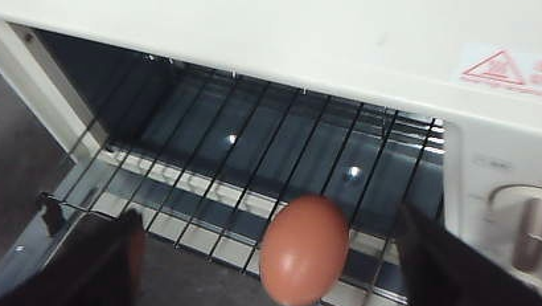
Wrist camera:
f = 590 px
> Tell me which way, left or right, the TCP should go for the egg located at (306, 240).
I'm going with right.
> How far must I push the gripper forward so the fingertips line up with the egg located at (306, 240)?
About 15 cm, forward only.
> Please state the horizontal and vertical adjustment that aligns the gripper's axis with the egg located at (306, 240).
Shift 2 cm to the right and 11 cm down.
